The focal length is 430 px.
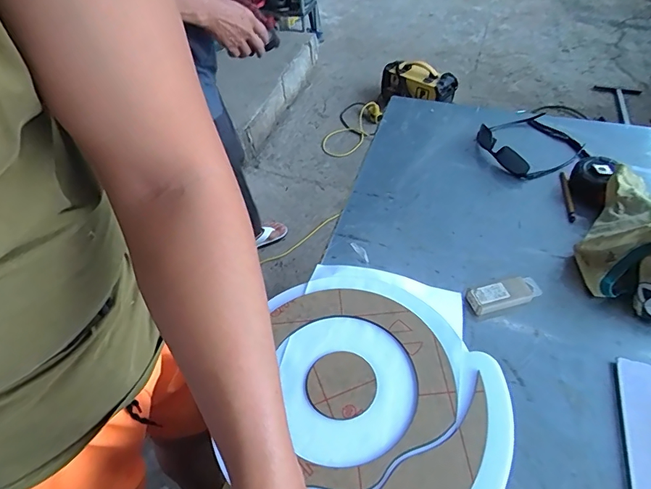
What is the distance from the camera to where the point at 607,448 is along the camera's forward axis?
0.47 metres

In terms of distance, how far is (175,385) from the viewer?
0.57 metres

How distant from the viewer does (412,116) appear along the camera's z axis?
34.63 inches

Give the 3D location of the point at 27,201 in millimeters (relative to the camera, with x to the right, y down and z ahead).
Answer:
(-185, -27, 265)

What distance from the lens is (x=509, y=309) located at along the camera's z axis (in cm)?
56.4

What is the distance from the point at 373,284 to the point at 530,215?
322mm

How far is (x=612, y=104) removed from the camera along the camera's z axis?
2.24 m

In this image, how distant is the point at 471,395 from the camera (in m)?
0.44

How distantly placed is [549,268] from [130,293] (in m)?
0.56

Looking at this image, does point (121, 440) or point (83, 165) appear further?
point (121, 440)

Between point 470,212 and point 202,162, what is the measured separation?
20.53 inches

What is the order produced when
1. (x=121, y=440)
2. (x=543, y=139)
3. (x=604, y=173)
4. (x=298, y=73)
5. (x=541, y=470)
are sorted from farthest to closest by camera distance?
(x=298, y=73)
(x=543, y=139)
(x=604, y=173)
(x=121, y=440)
(x=541, y=470)

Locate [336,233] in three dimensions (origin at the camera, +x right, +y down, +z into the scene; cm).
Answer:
(1.8, -1.7, 67.5)

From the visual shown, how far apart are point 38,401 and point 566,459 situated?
526 mm

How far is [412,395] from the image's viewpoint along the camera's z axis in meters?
0.44

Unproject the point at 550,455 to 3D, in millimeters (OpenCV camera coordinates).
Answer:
(241, 226, 457)

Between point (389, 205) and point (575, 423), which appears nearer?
point (575, 423)

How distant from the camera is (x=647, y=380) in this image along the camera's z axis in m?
0.50

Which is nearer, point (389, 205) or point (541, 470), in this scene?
point (541, 470)

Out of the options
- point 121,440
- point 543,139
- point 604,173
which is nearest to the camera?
point 121,440

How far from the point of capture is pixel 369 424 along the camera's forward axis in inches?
16.73

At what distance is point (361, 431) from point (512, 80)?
246.1 centimetres

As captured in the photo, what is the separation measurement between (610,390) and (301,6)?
95.68 inches
